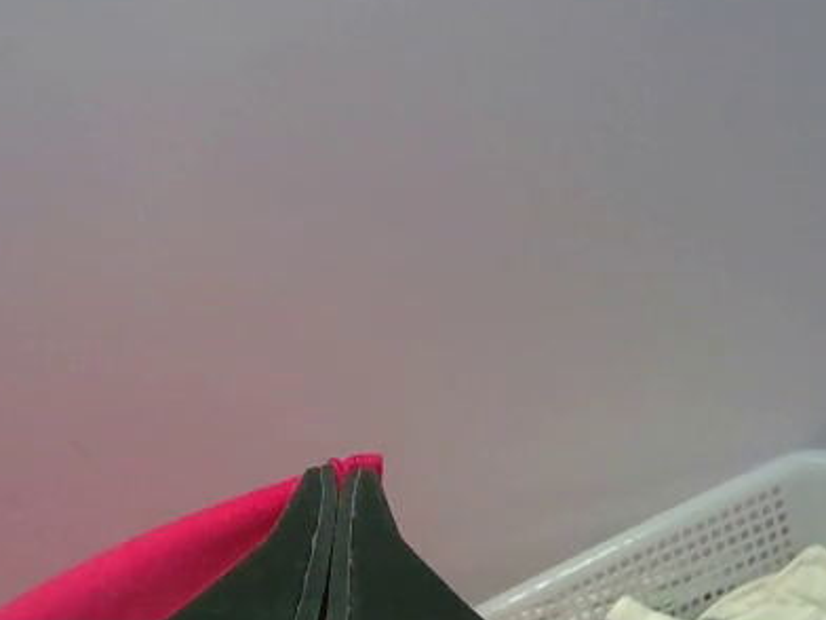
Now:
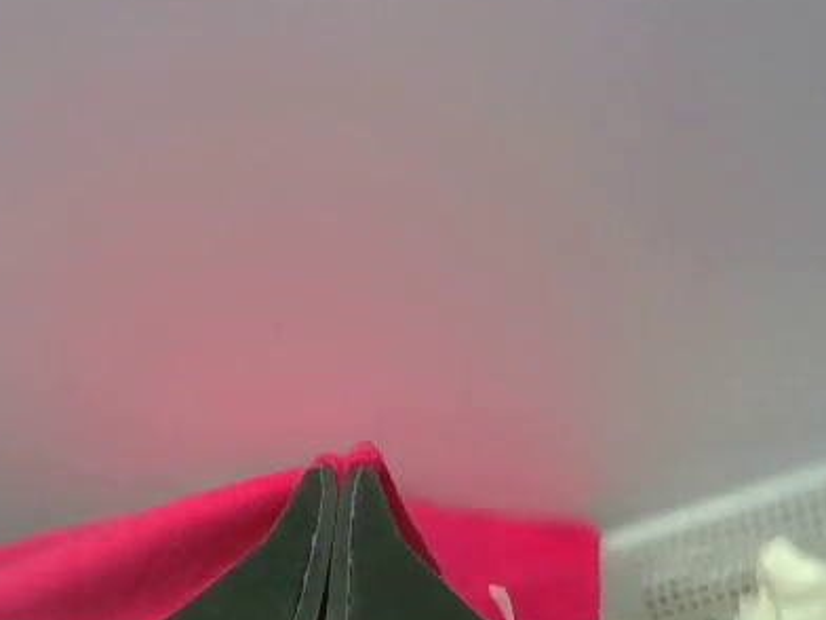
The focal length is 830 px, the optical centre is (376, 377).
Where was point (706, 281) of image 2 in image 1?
[529, 363]
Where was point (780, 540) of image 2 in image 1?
[626, 597]
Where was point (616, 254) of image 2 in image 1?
[438, 346]
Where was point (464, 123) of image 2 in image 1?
[265, 233]
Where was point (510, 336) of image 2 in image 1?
[341, 434]
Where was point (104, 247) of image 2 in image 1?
out of view
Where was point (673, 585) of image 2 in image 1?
out of view
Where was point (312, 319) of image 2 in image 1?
[127, 440]
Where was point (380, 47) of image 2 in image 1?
[164, 163]
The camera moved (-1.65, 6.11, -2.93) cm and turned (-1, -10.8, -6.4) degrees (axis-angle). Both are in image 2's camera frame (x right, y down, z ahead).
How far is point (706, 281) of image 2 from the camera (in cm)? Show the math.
Same point in image 1: (529, 363)
Lens distortion: small
Corrected for the turn = (529, 363) rotated by (1, 10.8, 6.4) degrees = (700, 374)
Disparity in y = 374 - 281 = 93 px
Pixels from centre = 374 - 377 = -3 px
Depth = (focal length * move down - pixels from centre * move ahead) / disparity = (830 * 6.11 - (-3) * (-2.93)) / 93 = (5071.3 - 8.79) / 93 = 5062.51 / 93 = 54.4 cm
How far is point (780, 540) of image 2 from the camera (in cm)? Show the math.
Same point in image 1: (626, 597)
Lens distortion: small
Corrected for the turn = (626, 597) rotated by (1, 10.8, 6.4) degrees = (779, 635)
Disparity in y = 635 - 540 = 95 px
Pixels from centre = 635 - 377 = 258 px
Depth = (focal length * move down - pixels from centre * move ahead) / disparity = (830 * 6.11 - 258 * (-2.93)) / 95 = (5071.3 - (-755.94)) / 95 = 5827.24 / 95 = 61.3 cm
